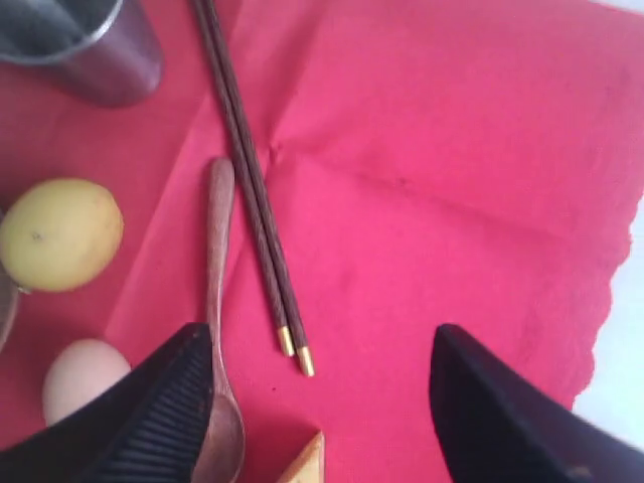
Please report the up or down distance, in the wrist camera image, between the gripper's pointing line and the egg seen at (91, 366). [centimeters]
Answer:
In the wrist camera image, the vertical offset of the egg seen at (91, 366) from the gripper's pointing line is 7.5 centimetres down.
